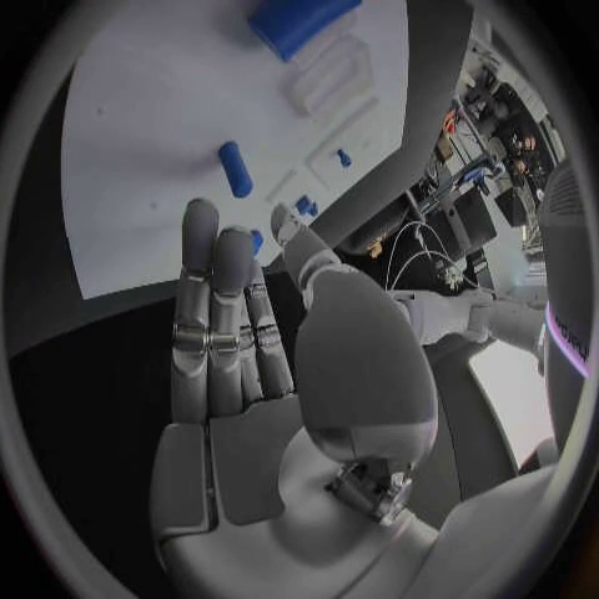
**Check whether the point at [267, 125] lies at a greater depth than the point at [302, 151].
(A) No (B) Yes**
(A)

**how far is the point at [302, 151] from the point at [267, 125] in real life
(A) 2.4 inches (B) 4.2 inches**
(A)

**I need to know: is the point at [398, 215] nearer the camera than the point at [303, 142] is?
(A) No (B) Yes**
(A)

**What's the depth of the point at [283, 154] in this frame?
(A) 2.9 inches (B) 1.3 inches (C) 0.6 inches (D) 6.3 inches**
(D)

**Tell me the distance from the viewpoint to the point at [283, 185].
(A) 8.1 inches (B) 4.2 inches (C) 1.2 inches (D) 2.2 inches**
(A)

**depth from camera for the point at [262, 162]
(A) 6.2 inches (B) 12.1 inches (C) 17.0 inches (D) 8.6 inches**
(A)

**Between the point at [283, 185] and the point at [303, 142], how far is it?
(A) 1.3 inches (B) 4.0 inches (C) 2.3 inches (D) 7.2 inches**
(C)

**need distance the point at [262, 162] to the point at [398, 215]
(A) 128.7 inches (B) 54.8 inches (C) 35.8 inches (D) 84.0 inches**
(B)

